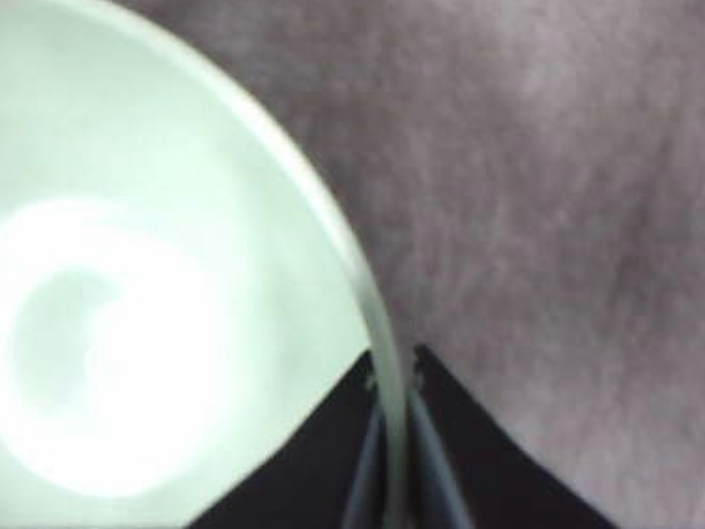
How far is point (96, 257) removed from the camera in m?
0.165

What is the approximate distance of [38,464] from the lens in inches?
6.73

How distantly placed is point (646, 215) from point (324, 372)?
69mm

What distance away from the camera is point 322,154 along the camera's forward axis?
6.94 inches

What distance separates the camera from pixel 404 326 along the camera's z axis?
0.170 meters

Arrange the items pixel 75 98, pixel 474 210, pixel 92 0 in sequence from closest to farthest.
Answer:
pixel 92 0 → pixel 75 98 → pixel 474 210

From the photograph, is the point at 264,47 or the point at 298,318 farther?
the point at 264,47

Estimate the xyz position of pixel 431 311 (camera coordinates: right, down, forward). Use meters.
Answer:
(0.016, 0.009, 0.169)

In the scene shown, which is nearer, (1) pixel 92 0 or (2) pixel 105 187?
(1) pixel 92 0

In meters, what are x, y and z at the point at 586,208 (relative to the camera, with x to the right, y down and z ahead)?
(0.046, -0.011, 0.163)

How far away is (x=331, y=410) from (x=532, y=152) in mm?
80

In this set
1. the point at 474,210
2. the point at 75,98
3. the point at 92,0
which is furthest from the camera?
the point at 474,210

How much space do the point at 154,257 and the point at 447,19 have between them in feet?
0.250

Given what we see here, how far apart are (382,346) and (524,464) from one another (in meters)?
0.026

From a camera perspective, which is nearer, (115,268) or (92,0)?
(92,0)

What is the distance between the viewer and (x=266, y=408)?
0.159 m

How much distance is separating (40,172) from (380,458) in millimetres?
89

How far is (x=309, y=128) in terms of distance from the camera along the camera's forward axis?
0.177m

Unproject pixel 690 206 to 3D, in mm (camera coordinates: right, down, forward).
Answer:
(65, -11, 158)

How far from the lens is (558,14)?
166 mm

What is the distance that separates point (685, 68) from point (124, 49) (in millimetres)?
104

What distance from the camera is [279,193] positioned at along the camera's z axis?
5.54 inches

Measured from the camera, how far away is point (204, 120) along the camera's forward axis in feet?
0.462
